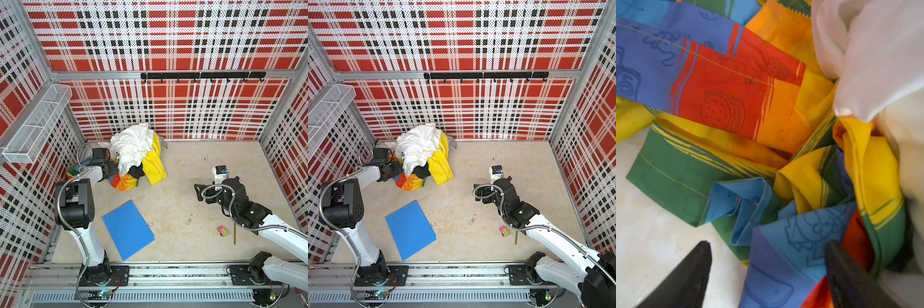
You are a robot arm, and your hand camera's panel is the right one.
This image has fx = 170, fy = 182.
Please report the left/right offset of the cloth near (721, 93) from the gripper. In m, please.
0.030 m left

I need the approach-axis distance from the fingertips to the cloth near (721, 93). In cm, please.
roughly 6.4 cm

